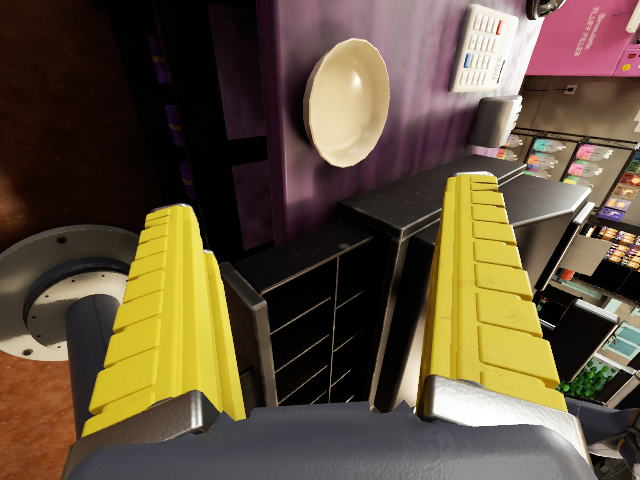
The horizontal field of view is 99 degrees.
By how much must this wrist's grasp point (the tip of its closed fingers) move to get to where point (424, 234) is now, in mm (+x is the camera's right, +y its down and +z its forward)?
(110, 3, 143)

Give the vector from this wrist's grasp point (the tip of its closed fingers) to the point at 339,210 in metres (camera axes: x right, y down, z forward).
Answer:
(0.024, -0.027, 0.189)

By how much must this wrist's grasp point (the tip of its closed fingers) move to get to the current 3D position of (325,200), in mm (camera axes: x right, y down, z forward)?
(7, -38, 182)

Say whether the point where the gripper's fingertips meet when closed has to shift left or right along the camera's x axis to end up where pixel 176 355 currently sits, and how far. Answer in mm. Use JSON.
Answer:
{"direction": "left", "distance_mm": 36}

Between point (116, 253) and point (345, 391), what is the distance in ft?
3.157

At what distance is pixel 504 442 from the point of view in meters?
0.044

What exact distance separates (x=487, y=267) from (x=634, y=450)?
597 millimetres

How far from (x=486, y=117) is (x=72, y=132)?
1.097 meters

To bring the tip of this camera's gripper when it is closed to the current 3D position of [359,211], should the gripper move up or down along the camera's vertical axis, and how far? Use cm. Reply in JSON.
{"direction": "up", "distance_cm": 2.3}

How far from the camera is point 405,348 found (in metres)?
0.355

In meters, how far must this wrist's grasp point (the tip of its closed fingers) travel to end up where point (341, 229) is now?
0.167

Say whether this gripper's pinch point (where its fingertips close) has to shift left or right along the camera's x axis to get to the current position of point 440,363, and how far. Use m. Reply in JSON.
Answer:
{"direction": "right", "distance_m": 0.027}

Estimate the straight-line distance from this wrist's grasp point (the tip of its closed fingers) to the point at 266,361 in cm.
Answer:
15.1

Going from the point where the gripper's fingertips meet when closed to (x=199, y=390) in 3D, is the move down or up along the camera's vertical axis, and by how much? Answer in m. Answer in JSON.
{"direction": "down", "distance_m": 0.043}

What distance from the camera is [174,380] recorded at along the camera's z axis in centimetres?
6.3

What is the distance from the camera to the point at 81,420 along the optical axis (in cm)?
59.7

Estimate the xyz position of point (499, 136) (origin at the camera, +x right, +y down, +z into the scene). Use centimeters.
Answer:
(31.6, -18.2, 48.2)

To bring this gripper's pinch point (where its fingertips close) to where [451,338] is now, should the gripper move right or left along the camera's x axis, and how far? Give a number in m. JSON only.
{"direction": "right", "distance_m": 0.031}

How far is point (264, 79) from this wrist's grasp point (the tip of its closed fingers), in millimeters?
174

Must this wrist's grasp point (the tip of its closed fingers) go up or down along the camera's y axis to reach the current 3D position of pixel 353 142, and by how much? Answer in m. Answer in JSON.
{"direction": "up", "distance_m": 0.101}
